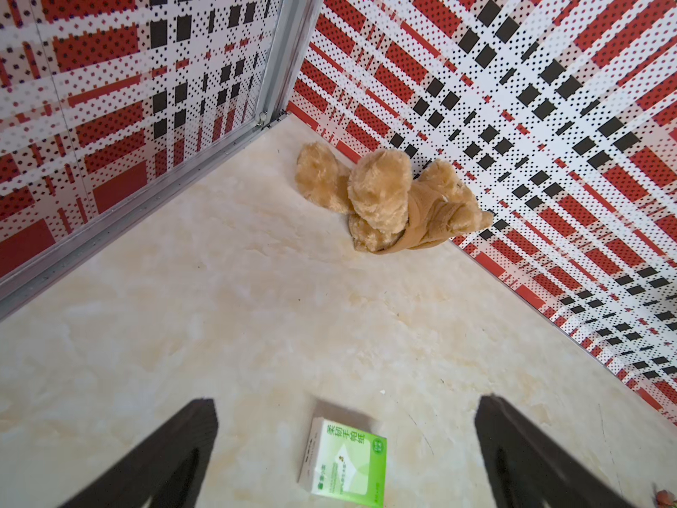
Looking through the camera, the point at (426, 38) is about 40.2 cm away.
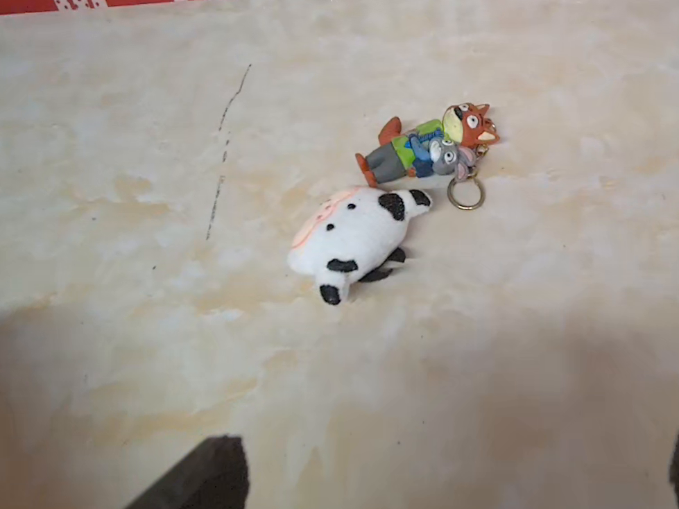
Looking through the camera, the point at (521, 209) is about 23.0 cm away.
